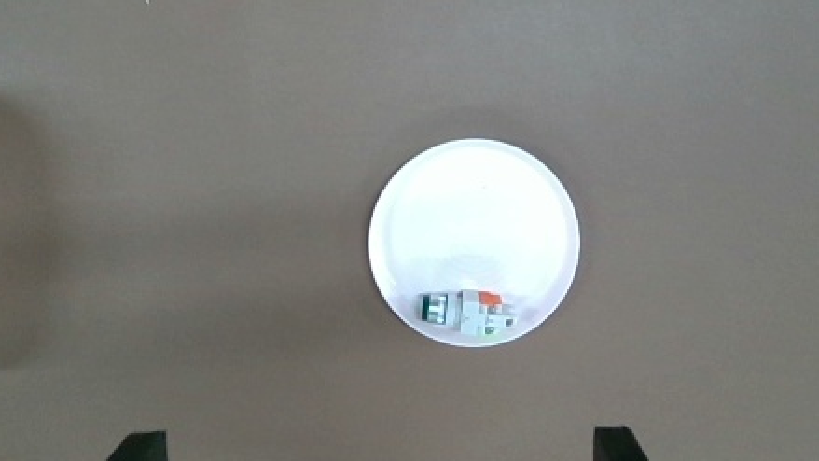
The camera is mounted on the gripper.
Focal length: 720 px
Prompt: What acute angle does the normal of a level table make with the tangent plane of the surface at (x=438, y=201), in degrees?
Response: approx. 87°

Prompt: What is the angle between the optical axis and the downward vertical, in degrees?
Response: approx. 11°

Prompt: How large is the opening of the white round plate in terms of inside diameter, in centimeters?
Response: approx. 17.2 cm

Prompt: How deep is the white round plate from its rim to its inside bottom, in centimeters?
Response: approx. 1.3 cm

